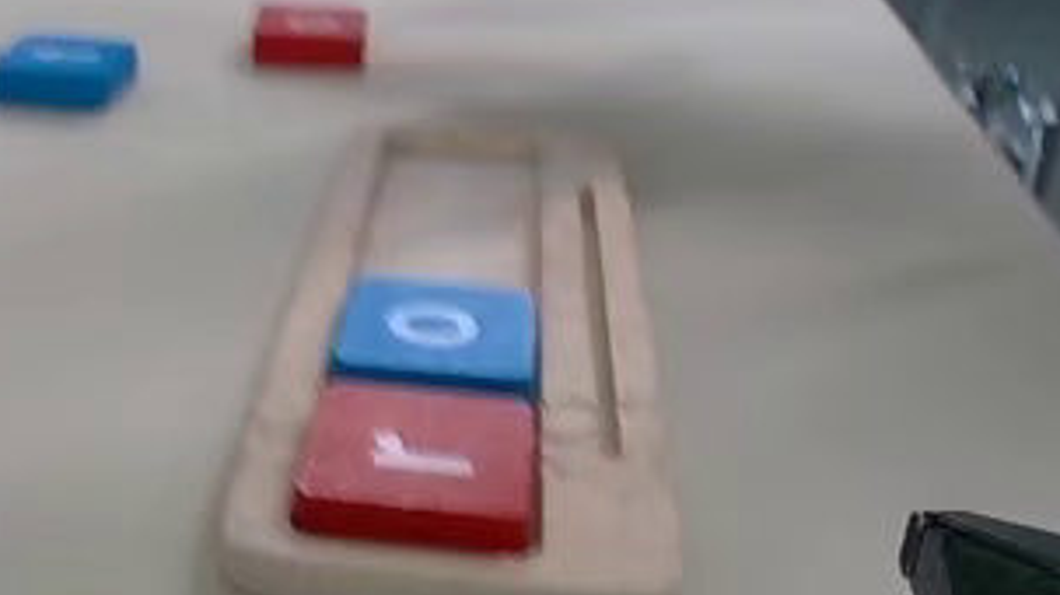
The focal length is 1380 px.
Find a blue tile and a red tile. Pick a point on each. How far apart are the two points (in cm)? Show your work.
Blue tile: pixel (460, 334), depth ~ 20.2 cm
Red tile: pixel (428, 470), depth ~ 17.2 cm
Difference in the image plane ~ 2.1 cm
Depth difference = 20.2 - 17.2 = 3.0 cm
Distance = sqrt(difference in the image plane**2 + depth difference**2) = sqrt(2.1**2 + 3.0**2) = 3.7 cm
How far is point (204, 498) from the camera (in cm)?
18.5
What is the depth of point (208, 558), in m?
0.17
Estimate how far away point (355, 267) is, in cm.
23.3
